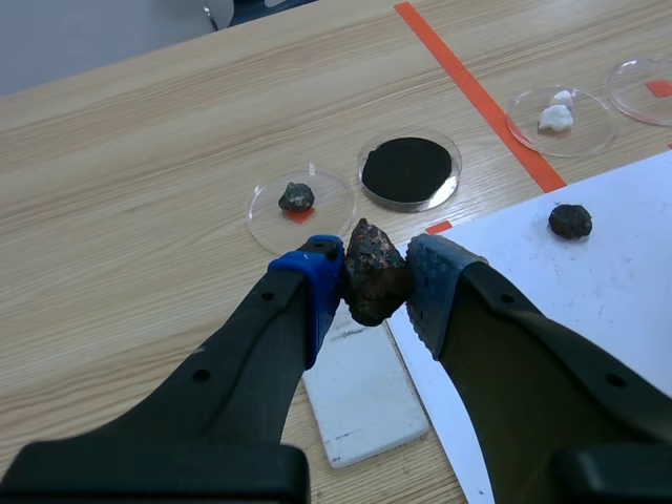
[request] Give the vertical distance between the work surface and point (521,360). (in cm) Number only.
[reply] 17.8
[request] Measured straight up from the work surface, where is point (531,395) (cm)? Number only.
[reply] 17.7
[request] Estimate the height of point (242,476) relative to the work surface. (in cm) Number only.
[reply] 21.7
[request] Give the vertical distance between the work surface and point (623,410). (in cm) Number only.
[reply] 19.5
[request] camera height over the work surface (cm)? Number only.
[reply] 27.0
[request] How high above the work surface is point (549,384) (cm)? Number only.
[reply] 18.3
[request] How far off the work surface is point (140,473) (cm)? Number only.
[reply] 21.8
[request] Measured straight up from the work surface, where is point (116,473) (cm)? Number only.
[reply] 21.8
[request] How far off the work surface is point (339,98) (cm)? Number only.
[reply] 0.0
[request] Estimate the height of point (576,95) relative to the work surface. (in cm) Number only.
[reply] 0.0
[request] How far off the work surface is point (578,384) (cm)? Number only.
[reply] 19.1
